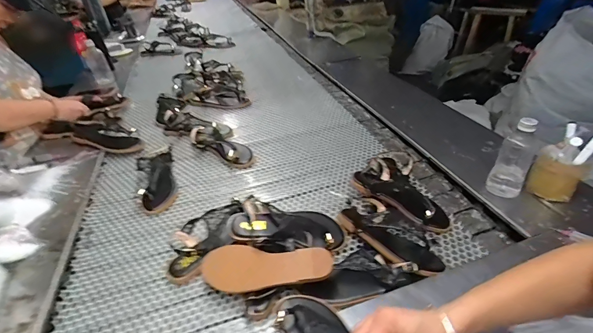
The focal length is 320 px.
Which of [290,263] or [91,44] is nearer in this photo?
[290,263]

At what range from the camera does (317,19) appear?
67.13 inches

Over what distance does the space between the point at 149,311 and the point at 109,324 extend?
0.211ft

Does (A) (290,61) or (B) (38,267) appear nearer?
(B) (38,267)

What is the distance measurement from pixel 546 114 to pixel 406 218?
156.3 cm

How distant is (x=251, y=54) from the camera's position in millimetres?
1693

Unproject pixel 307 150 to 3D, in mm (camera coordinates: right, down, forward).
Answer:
(31, -47, 935)

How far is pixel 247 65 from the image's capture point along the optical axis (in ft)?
5.440

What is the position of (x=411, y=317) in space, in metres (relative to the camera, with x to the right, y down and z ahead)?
(0.124, 0.164, 0.340)

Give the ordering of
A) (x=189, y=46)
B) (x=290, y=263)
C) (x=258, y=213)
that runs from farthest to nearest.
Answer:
(x=189, y=46) > (x=258, y=213) > (x=290, y=263)

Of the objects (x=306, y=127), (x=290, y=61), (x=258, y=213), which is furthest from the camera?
(x=290, y=61)

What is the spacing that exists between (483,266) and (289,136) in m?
0.634

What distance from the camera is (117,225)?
74.4 cm

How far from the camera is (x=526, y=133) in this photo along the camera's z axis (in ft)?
2.033

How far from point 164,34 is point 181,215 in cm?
184.5

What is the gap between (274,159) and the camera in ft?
2.997

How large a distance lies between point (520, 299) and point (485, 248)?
316 millimetres

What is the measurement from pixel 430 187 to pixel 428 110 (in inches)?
17.04

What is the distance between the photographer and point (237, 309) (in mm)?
568

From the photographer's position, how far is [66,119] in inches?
41.26

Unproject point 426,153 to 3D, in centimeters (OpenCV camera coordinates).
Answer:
(35.4, -3.6, 85.3)

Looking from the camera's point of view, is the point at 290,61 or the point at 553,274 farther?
the point at 290,61

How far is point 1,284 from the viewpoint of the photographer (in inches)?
23.12
